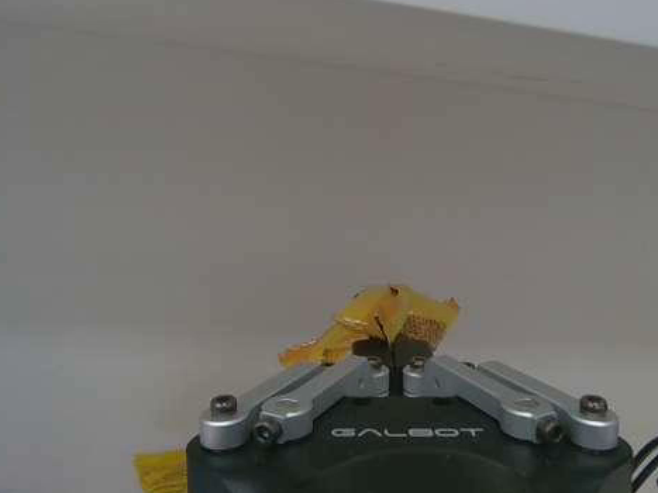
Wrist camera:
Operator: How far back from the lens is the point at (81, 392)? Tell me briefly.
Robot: In camera coordinates, the point at (81, 392) has a depth of 40.4 cm.
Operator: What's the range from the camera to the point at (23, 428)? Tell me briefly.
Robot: The camera sees the point at (23, 428) at a depth of 40.4 cm.
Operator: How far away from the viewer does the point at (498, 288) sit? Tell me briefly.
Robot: The estimated depth of the point at (498, 288) from the camera is 41.6 cm.
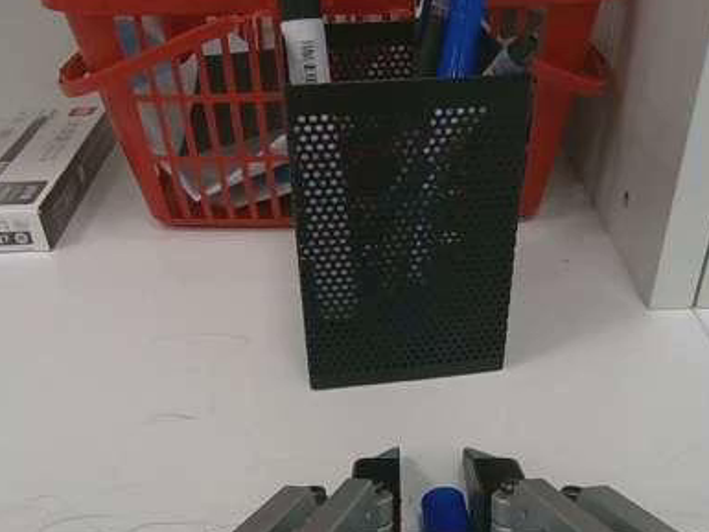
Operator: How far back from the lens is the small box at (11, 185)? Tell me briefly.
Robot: In camera coordinates, the small box at (11, 185) has a depth of 36.9 cm.
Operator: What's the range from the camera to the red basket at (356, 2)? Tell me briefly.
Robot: The camera sees the red basket at (356, 2) at a depth of 28.0 cm.
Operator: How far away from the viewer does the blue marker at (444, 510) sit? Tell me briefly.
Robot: The estimated depth of the blue marker at (444, 510) from the camera is 20.0 cm.
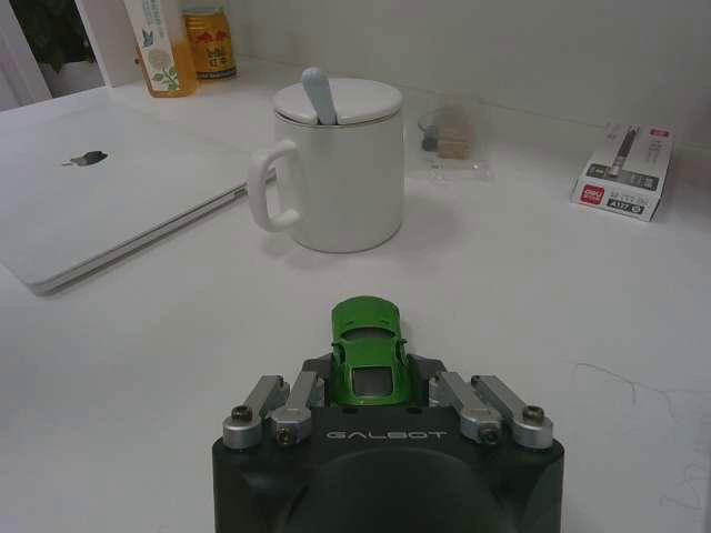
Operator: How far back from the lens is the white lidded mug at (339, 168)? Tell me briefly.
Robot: In camera coordinates, the white lidded mug at (339, 168) has a depth of 27.0 cm.
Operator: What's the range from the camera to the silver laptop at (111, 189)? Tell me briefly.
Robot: The camera sees the silver laptop at (111, 189) at a depth of 37.0 cm.
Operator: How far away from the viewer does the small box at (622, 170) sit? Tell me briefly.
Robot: The estimated depth of the small box at (622, 170) from the camera is 35.0 cm.
